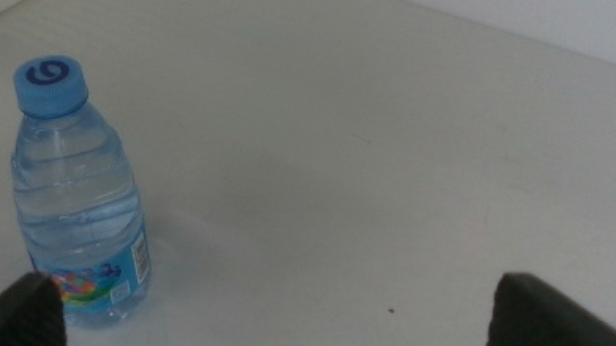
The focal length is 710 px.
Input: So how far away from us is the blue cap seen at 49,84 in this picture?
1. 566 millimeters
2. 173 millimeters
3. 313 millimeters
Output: 3.
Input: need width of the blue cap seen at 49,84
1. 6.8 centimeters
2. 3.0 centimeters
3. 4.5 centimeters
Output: 2.
